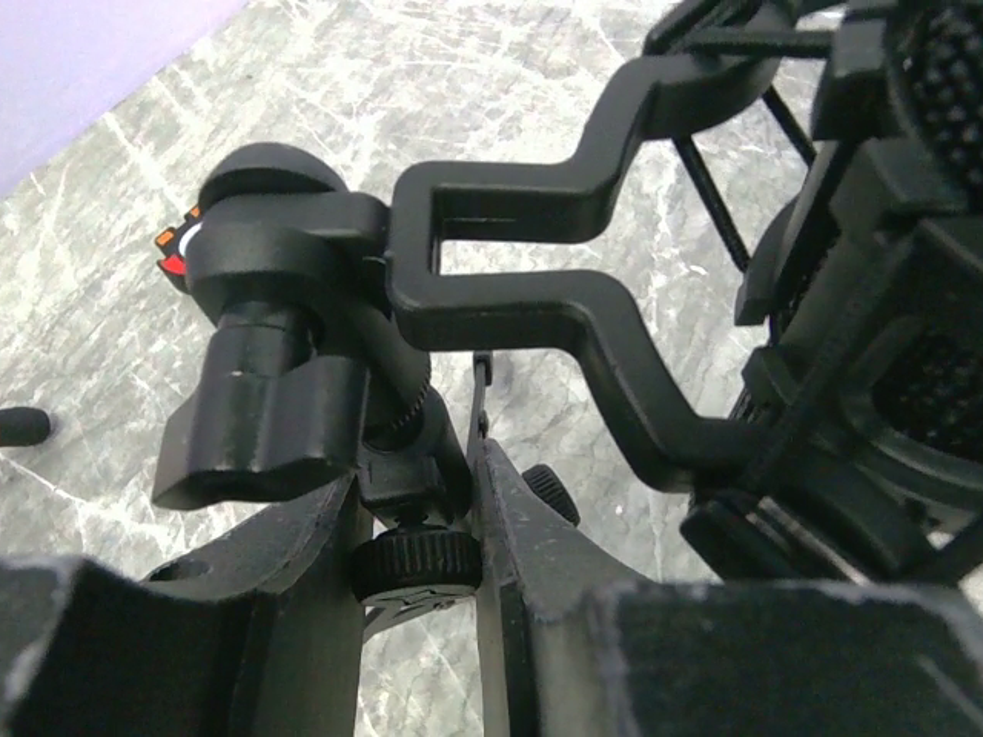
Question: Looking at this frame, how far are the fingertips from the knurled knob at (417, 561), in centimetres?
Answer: roughly 4.8cm

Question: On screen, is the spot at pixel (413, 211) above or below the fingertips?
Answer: above

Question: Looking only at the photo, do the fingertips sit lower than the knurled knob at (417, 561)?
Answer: no

